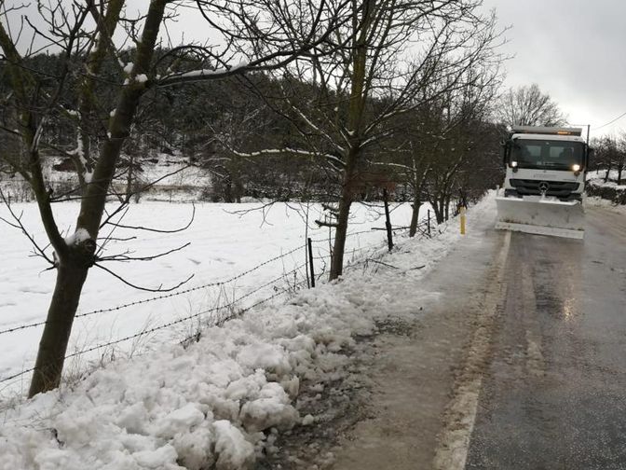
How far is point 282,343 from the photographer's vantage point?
458 centimetres

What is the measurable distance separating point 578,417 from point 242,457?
2.47 m

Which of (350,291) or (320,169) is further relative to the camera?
(320,169)

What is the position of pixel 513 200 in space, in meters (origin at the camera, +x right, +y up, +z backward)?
(6.12, 1.06, -14.42)

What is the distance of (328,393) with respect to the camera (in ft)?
12.9

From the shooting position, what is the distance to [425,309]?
21.0ft

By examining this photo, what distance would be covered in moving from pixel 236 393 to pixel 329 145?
5.32m

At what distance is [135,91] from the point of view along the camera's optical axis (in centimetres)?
335

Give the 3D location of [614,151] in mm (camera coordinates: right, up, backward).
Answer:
(38355, 10612, -59679)

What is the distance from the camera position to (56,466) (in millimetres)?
2508

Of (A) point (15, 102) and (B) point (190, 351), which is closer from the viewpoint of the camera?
(A) point (15, 102)

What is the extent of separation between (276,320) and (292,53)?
2.97 m

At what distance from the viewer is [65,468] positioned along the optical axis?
2514 mm

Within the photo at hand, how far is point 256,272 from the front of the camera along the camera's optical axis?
1304 centimetres

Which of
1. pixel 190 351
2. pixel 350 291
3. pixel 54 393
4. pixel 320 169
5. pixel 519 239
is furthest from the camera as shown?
pixel 519 239

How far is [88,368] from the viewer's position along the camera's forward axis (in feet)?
14.9

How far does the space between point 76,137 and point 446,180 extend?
52.0ft

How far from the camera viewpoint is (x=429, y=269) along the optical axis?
30.0ft

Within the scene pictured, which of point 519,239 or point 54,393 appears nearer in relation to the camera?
point 54,393

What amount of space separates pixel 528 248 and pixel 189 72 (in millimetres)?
10586

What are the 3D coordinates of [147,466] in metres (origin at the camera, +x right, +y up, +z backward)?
(-0.90, -1.26, -2.66)

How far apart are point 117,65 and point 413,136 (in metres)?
5.14

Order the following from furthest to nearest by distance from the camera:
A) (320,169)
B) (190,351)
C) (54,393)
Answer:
1. (320,169)
2. (190,351)
3. (54,393)
